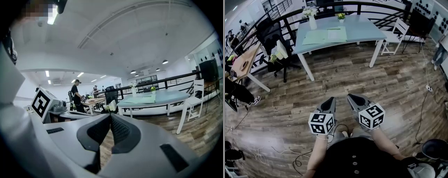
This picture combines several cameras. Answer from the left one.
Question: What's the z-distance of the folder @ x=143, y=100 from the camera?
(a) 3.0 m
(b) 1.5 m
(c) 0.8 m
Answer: (c)

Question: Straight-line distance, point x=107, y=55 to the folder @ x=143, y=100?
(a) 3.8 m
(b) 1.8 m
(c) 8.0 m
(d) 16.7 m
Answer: (a)

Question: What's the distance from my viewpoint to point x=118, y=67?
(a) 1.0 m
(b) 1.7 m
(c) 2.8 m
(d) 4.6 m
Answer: (d)

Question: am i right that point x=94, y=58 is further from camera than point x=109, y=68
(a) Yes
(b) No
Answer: (b)

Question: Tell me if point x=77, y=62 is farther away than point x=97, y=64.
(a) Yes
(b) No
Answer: (b)

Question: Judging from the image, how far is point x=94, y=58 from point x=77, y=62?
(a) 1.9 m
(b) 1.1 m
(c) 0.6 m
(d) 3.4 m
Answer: (b)

